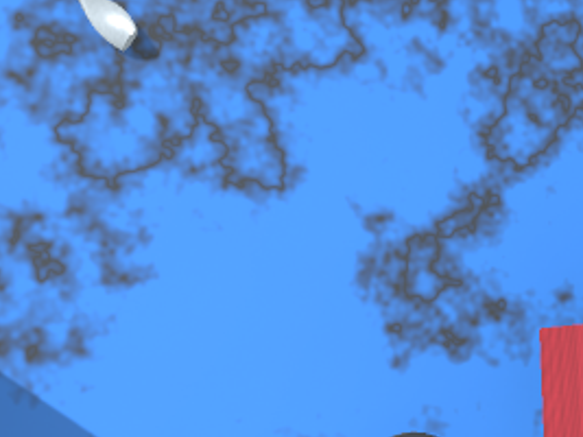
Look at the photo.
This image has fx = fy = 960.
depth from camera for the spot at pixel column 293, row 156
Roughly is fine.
0.18m
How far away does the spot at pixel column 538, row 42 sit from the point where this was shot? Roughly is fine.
0.19m
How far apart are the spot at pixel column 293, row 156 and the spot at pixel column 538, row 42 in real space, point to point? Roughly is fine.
0.05m
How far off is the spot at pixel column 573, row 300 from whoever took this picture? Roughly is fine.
0.18m
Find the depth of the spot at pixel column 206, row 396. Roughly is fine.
0.17m
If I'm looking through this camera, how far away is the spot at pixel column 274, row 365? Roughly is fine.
0.18m
